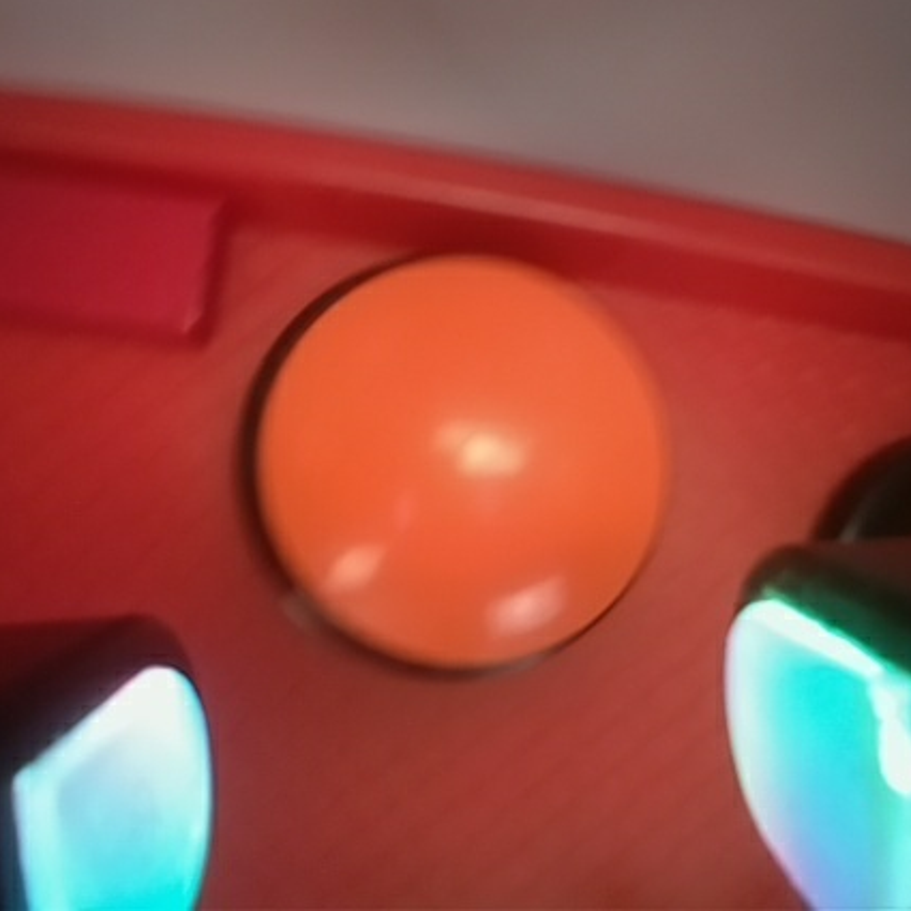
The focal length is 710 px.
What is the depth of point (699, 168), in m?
0.161
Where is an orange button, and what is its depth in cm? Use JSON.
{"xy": [459, 455], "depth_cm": 12.2}
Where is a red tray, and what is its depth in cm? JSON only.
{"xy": [22, 472], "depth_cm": 14.2}
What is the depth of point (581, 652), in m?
0.152
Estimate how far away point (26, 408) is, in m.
0.144
